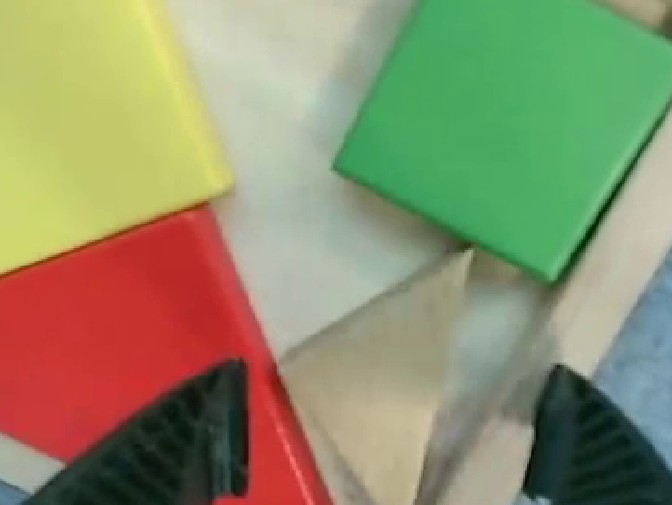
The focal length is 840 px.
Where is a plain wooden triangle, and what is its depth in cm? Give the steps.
Pixel: (365, 379)
Opposite edges: (287, 356), (442, 397)
Apparent span = sqrt((442 - 287)^2 + (397 - 356)^2) = 160 px
Real span: about 2.5 cm
Depth = focal length * real span / apparent span = 840 * 2.5 / 160 = 13.1 cm
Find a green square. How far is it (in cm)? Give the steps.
Pixel: (518, 95)
Opposite edges: (395, 48), (627, 172)
Apparent span = sqrt((627 - 395)^2 + (172 - 48)^2) = 263 px
Real span: about 3.5 cm
Depth = focal length * real span / apparent span = 840 * 3.5 / 263 = 11.2 cm
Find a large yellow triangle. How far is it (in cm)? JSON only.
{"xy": [51, 129], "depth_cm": 12.3}
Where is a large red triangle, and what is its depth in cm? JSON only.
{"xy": [51, 351], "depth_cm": 13.3}
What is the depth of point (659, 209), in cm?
11.3
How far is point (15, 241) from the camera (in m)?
0.13
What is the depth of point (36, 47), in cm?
12.0
